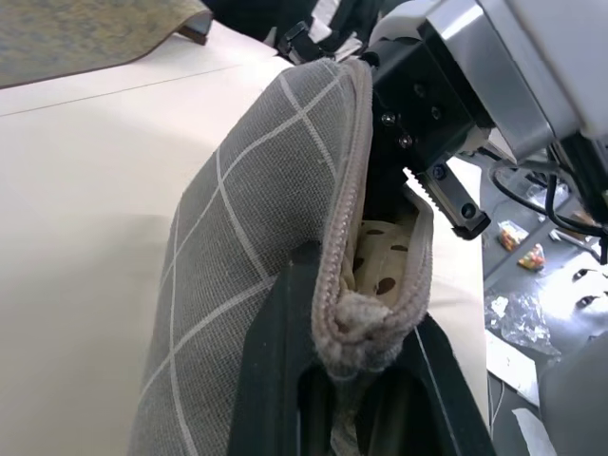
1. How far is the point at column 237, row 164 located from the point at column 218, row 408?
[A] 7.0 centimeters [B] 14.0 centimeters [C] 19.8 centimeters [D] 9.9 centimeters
A
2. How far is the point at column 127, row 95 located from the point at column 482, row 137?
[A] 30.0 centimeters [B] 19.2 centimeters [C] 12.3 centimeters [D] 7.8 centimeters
A
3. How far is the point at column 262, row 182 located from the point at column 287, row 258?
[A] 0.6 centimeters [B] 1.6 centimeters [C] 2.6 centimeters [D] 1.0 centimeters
C
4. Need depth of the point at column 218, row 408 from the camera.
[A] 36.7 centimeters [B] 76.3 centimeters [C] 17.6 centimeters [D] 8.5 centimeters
D
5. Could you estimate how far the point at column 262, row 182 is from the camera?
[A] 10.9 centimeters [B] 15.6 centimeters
A
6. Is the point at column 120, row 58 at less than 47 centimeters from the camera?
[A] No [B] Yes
B
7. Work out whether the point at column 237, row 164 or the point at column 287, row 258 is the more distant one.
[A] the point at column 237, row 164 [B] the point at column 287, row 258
A
